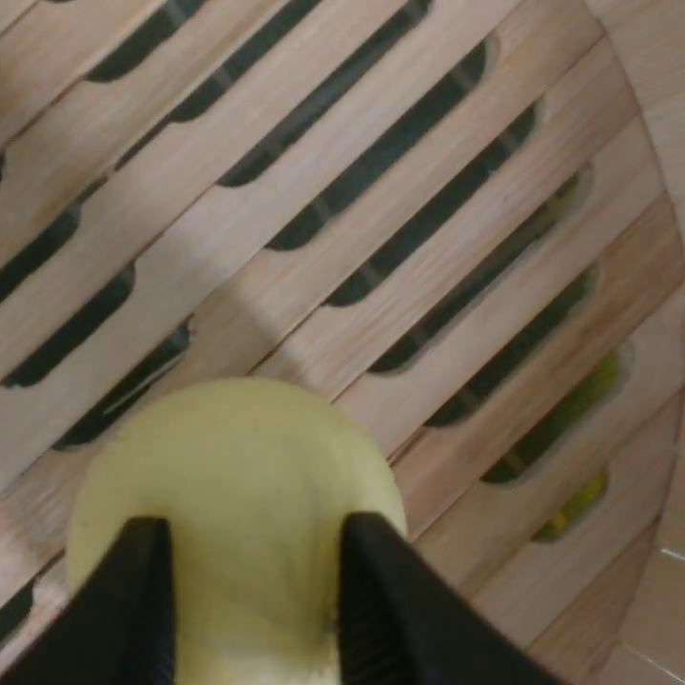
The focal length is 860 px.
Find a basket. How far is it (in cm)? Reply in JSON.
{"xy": [395, 203], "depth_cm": 15.9}
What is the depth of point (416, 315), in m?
0.16
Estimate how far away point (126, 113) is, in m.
0.15
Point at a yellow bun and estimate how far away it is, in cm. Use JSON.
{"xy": [243, 462], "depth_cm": 11.2}
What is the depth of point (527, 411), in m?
0.16
